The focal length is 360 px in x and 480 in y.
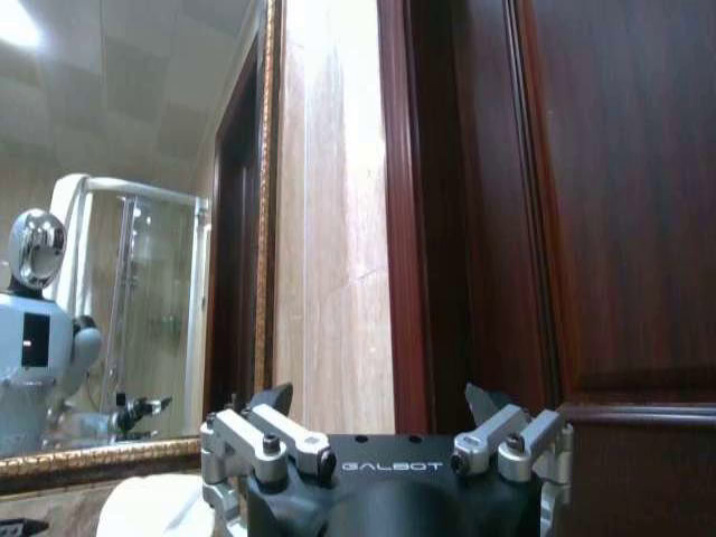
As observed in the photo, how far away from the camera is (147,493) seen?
1.806 feet

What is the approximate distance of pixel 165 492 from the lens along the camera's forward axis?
1.804ft
